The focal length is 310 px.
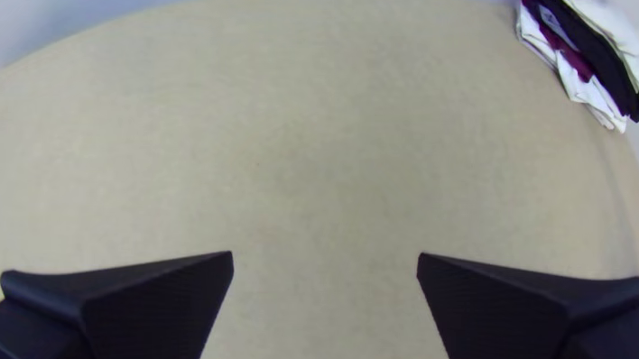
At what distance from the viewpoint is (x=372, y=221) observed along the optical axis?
27.5cm

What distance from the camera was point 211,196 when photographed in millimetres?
257

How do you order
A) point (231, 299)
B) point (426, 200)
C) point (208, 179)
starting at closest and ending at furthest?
point (231, 299)
point (208, 179)
point (426, 200)

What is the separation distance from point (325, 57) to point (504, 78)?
28.1 centimetres

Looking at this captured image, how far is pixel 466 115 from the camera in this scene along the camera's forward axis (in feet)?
1.134

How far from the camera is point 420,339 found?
0.796 feet

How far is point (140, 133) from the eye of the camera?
0.264 m

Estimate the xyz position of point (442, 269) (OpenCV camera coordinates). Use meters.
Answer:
(0.039, 0.028, 0.090)

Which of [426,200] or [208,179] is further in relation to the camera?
[426,200]

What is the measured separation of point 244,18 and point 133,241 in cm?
28.2

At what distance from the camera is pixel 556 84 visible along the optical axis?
434mm

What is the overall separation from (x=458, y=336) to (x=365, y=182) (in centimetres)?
21.5

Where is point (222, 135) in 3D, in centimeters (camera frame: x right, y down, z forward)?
(-9.1, -4.1, 27.9)

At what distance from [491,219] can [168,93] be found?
0.367 meters

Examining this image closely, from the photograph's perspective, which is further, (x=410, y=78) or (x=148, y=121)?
(x=410, y=78)

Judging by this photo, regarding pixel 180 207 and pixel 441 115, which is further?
pixel 441 115

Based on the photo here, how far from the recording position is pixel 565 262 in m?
0.301

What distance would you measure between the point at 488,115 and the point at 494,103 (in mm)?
29

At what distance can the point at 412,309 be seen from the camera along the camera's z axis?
25.2cm

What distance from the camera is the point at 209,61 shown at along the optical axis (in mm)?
307

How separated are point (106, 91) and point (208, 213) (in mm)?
189

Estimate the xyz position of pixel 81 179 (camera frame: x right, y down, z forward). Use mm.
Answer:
(-229, 0, 236)

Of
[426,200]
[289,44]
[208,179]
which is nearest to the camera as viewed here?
[208,179]
